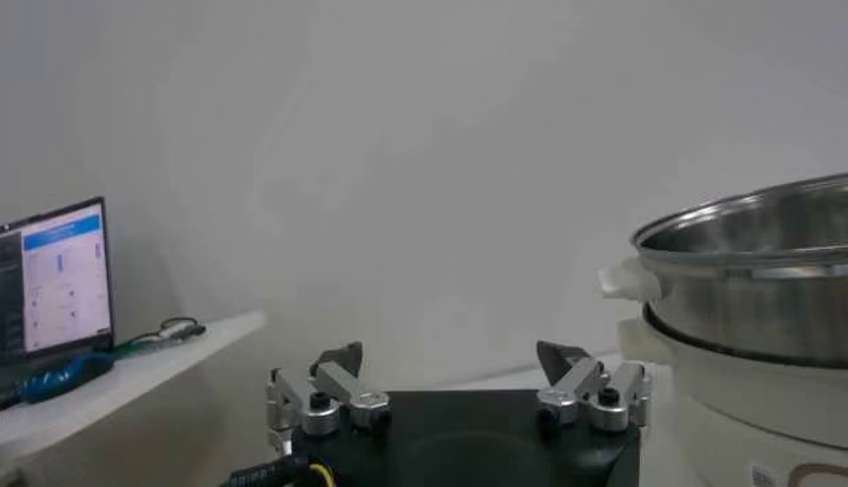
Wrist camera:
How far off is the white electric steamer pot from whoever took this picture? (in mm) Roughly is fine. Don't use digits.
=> two hundred seventy-seven millimetres
